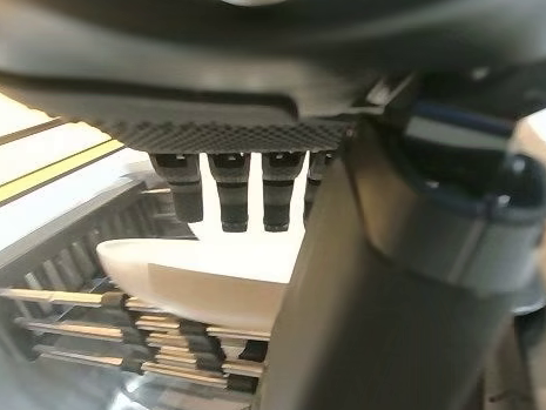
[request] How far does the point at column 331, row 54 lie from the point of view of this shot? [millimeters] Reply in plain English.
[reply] The camera sees the point at column 331, row 54 at a depth of 50mm.
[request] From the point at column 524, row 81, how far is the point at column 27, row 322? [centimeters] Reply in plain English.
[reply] The distance separating the point at column 524, row 81 and the point at column 27, row 322 is roughly 34.2cm.
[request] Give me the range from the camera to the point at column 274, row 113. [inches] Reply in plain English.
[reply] The estimated depth of the point at column 274, row 113 from the camera is 2.5in.
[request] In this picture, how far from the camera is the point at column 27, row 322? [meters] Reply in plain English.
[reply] Along the camera's viewing axis, the point at column 27, row 322 is 0.277m out.
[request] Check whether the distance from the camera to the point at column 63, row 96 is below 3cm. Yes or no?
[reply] no
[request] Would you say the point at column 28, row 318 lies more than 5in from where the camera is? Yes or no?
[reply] yes
